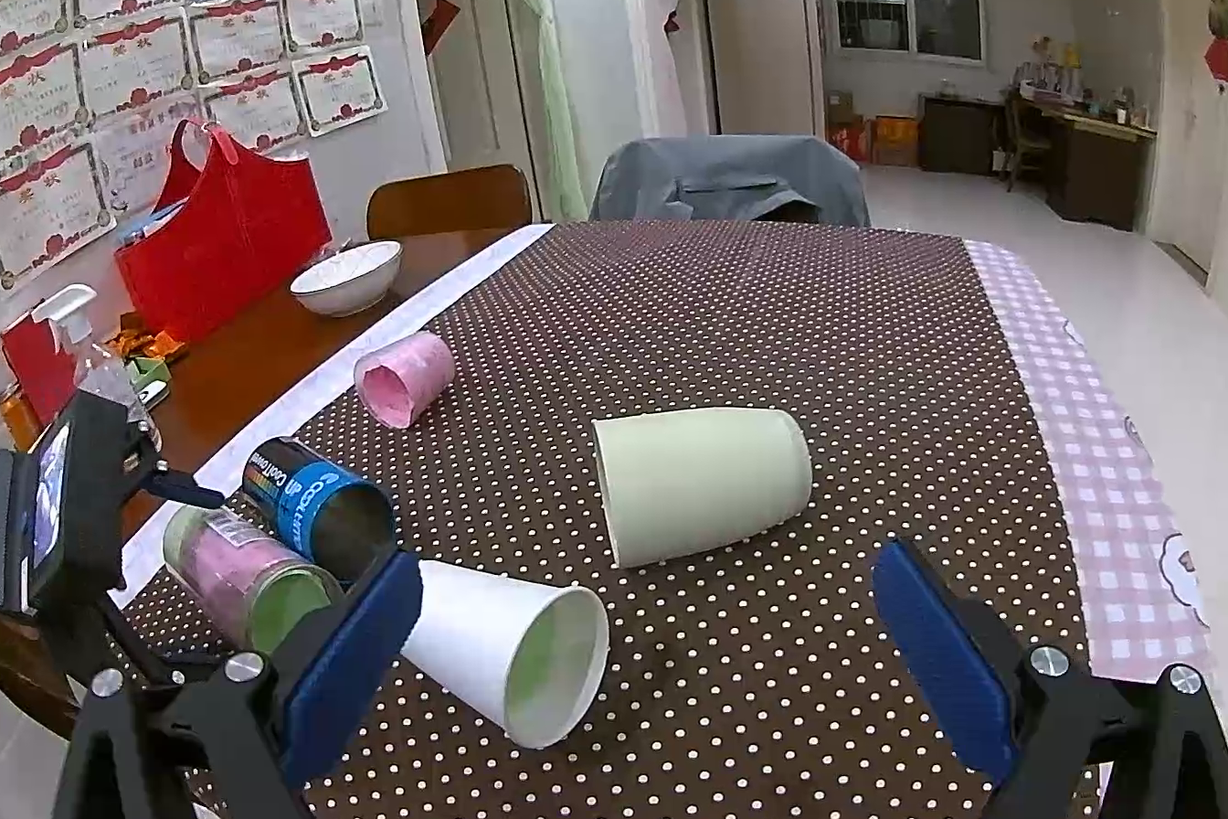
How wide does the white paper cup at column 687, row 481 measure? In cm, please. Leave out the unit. 7.1
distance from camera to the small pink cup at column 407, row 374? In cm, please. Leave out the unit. 41.4
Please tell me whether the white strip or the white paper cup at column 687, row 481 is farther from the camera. white strip
